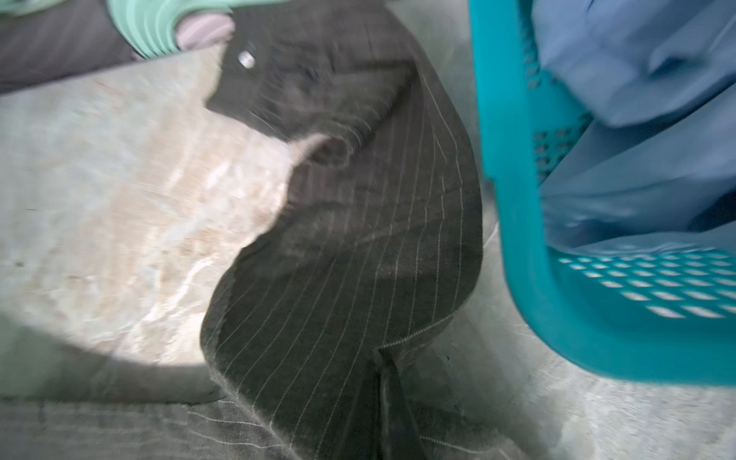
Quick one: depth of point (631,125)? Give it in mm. Around 151mm.
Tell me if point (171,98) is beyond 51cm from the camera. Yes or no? No.
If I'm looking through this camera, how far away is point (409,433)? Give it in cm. Around 6.4cm.
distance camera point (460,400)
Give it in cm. Around 18.3cm.
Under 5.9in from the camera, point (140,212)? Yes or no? No.
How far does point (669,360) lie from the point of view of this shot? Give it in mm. Around 76mm.
